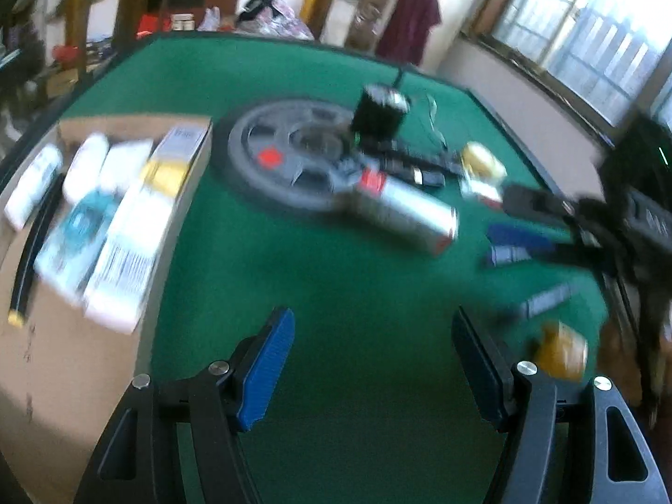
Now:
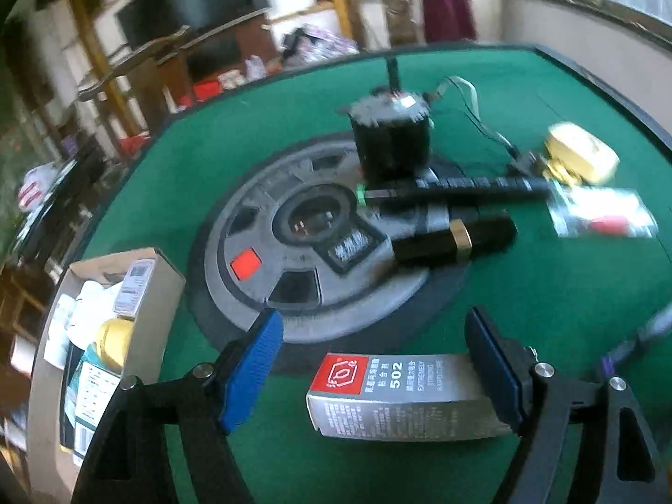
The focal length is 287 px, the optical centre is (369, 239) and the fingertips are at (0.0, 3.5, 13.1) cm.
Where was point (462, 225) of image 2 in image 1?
[420, 174]
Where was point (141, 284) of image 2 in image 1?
[191, 142]
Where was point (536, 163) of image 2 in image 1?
[456, 157]
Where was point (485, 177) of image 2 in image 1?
[425, 156]
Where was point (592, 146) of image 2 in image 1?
[492, 160]
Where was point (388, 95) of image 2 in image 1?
[388, 90]
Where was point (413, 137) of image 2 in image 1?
[396, 119]
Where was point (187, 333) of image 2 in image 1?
[214, 192]
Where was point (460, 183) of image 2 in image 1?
[414, 153]
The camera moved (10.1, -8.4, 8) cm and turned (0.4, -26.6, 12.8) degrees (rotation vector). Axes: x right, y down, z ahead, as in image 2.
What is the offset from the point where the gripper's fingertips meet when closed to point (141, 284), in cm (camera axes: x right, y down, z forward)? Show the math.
In image 1: (191, 142)
Lens distortion: too large to triangulate
Depth: about 14.7 cm
Right of the camera: about -15.5 cm
Down from the camera: about 3.0 cm
From the fingertips = (right, down, depth) - fingertips = (-15.5, 3.0, 14.7) - (0.0, 3.5, 13.1) = (-15.5, -0.5, 1.6) cm
Would closing now pinch that exact spot? no
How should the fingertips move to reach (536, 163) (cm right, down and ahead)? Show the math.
In image 1: (456, 157)
Lens distortion: too large to triangulate
Depth: about 18.6 cm
Right of the camera: about 12.7 cm
Down from the camera: about -5.8 cm
From the fingertips = (right, down, depth) - fingertips = (12.7, -5.8, 18.6) - (0.0, 3.5, 13.1) = (12.7, -9.3, 5.5) cm
Would closing now pinch that exact spot? no
